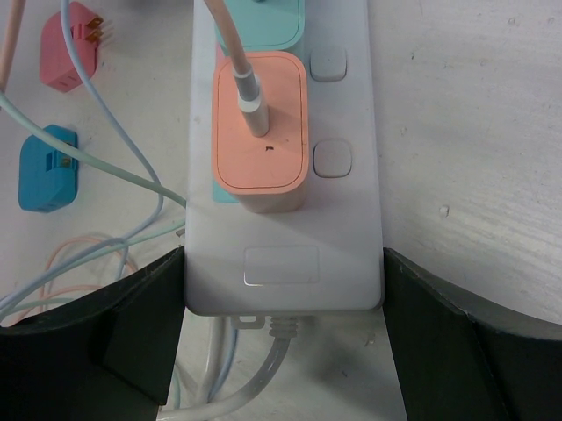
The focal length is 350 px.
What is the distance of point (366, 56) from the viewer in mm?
142

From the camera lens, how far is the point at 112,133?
0.857 feet

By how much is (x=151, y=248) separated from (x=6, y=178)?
218 millimetres

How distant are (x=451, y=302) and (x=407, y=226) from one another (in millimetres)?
70

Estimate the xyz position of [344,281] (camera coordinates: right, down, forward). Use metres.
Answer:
(0.021, 0.025, 0.130)

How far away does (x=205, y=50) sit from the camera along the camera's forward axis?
0.149 meters

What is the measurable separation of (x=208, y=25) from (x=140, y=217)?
0.445 feet

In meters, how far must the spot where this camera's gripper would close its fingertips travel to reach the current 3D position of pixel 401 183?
0.063

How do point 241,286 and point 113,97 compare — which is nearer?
point 241,286

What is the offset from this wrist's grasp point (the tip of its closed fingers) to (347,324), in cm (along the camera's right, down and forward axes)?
(2.9, 3.3, 1.1)

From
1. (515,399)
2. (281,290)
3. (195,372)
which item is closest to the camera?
(515,399)

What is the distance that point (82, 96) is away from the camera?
0.942ft

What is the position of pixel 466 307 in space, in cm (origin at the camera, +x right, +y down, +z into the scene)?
(4.4, 2.2, 8.4)

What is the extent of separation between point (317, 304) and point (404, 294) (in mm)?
32

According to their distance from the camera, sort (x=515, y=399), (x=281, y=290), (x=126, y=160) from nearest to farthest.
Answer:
(x=515, y=399) < (x=281, y=290) < (x=126, y=160)

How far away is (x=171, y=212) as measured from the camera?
0.729ft

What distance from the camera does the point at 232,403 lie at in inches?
7.01

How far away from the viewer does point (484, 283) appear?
0.451 feet

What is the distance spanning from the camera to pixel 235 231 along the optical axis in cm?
13.5

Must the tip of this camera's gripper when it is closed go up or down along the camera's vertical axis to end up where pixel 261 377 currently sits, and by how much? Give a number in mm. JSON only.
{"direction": "down", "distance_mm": 59}

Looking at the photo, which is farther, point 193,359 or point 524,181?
point 193,359

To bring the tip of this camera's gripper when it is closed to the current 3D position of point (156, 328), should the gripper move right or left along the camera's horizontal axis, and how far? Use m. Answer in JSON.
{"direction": "left", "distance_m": 0.040}

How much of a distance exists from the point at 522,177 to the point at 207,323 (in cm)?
17.1

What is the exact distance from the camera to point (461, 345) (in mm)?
78

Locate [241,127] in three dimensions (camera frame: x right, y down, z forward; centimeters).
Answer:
(-1.4, -2.6, 10.3)

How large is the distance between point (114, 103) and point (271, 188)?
0.224m

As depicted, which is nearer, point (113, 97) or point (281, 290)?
point (281, 290)
